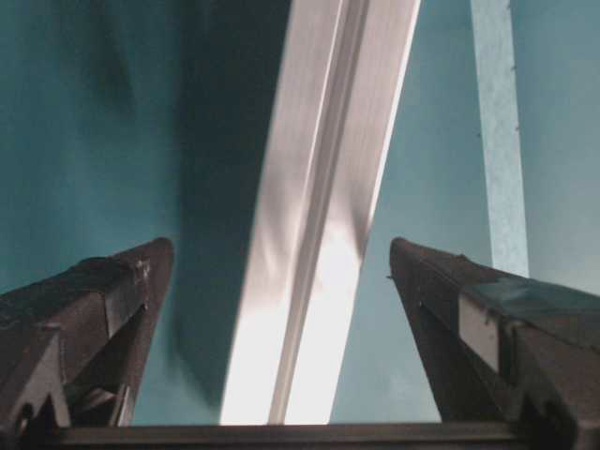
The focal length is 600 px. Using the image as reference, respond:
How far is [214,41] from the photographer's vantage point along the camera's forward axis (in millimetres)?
198

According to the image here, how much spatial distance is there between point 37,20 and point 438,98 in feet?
0.455

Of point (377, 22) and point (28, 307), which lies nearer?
point (28, 307)

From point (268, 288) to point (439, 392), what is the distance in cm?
5.4

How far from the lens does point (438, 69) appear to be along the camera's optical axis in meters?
0.197

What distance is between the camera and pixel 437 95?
19.9 cm

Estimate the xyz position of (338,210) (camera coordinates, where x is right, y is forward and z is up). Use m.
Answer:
(0.013, 0.159, 0.003)

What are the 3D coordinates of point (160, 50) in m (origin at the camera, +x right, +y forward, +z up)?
(-0.043, 0.201, 0.058)

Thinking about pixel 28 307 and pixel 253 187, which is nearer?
pixel 28 307

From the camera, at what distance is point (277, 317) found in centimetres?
16.9

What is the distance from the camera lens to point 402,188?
0.206m

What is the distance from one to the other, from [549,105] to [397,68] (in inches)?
2.94

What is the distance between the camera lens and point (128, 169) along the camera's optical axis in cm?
21.0

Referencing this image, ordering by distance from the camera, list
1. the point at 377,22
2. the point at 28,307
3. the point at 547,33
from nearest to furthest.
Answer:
the point at 28,307, the point at 377,22, the point at 547,33

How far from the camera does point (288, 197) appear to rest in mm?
161

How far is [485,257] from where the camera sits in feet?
0.687

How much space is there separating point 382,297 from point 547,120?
0.269 ft
